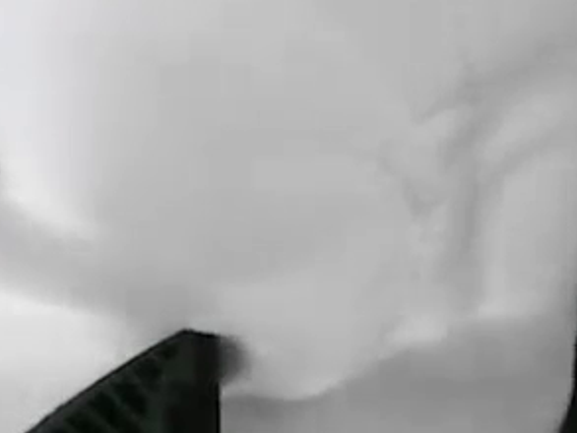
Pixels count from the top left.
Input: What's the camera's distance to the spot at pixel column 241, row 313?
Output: ~12.6 cm
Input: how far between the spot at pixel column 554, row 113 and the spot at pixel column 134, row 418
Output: ~6.3 cm
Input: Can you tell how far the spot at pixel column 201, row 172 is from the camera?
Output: ~11.8 cm
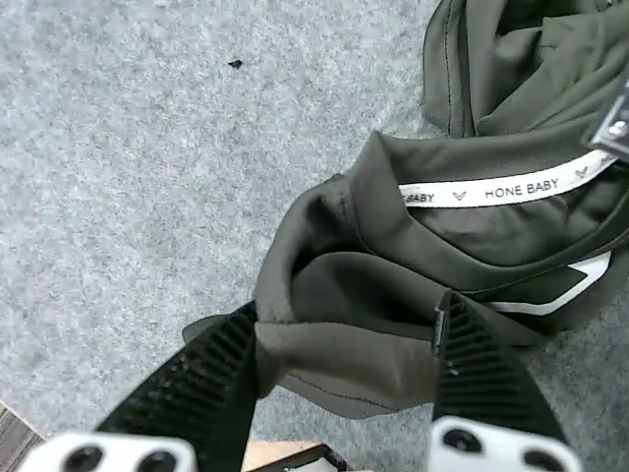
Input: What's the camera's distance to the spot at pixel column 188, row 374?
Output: ~9.4 cm
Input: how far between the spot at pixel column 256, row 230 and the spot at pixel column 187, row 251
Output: ~3.7 cm
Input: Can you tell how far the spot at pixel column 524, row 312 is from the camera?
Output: ~17.7 cm
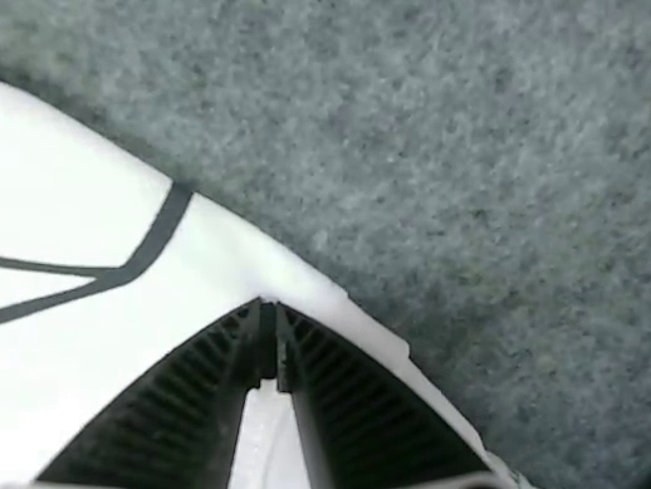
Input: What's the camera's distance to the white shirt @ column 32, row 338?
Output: ~11.8 cm
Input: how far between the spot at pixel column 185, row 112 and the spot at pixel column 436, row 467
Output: ~7.4 cm
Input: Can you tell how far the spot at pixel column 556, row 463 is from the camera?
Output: ~13.9 cm
